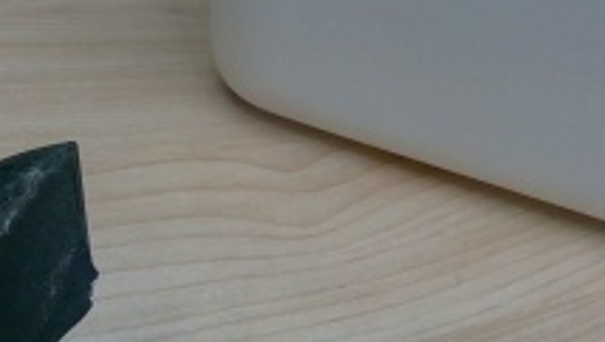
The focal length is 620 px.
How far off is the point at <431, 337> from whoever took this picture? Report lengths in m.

Roughly 0.176 meters from the viewpoint.

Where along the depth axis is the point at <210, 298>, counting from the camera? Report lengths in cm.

About 17.4 centimeters.

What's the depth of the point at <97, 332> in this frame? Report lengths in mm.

162 millimeters, roughly.

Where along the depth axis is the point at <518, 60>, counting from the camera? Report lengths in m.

Approximately 0.173 meters.

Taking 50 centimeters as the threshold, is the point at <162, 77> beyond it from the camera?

No.

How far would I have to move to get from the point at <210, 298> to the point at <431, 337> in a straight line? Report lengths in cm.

Roughly 6.4 centimeters in a straight line.

